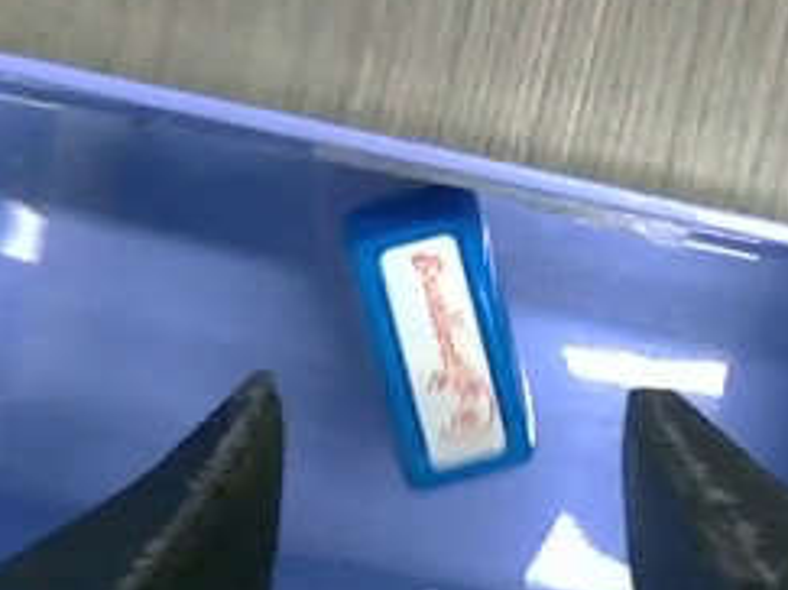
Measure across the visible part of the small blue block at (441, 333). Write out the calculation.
True span ≈ 1.8 cm
Edge pixels: (373, 351), (505, 317)
Apparent span = √((505 − 373)² + (351 − 317)²) = 136 px
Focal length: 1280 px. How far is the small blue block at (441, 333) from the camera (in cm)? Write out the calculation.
Depth = focal length × true span / apparent span = 1280 × 1.8 / 136 = 16.9 cm
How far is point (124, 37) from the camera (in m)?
0.215
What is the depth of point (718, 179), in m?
0.221
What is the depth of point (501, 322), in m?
0.167
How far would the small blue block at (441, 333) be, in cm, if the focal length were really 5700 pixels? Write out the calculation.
Depth = focal length × true span / apparent span = 5700 × 1.8 / 136 = 75.4 cm
